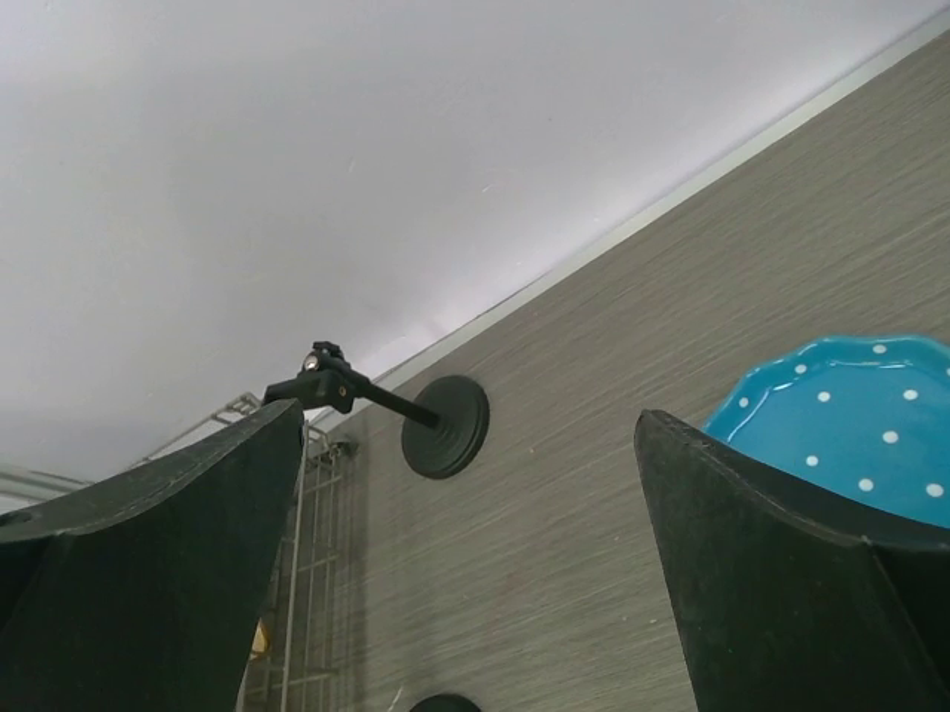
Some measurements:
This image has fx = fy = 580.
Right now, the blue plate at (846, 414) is 0.33 m from the gripper tips.
